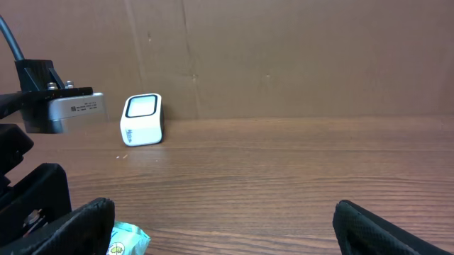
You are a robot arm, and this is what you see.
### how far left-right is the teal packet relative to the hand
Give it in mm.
74 millimetres left.

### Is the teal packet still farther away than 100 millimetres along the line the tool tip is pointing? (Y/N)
N.

